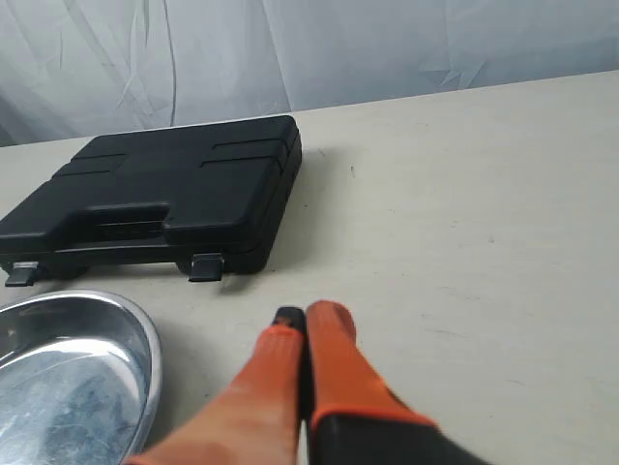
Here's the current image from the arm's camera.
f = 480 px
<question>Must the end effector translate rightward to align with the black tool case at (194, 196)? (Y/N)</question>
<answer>N.</answer>
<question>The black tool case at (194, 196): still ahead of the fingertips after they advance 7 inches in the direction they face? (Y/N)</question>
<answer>Y.</answer>
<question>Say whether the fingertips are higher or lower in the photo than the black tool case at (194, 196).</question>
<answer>Lower.</answer>
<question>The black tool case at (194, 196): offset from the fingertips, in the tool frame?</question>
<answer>Left: 3.9 inches, down: 2.6 inches and forward: 12.4 inches.</answer>
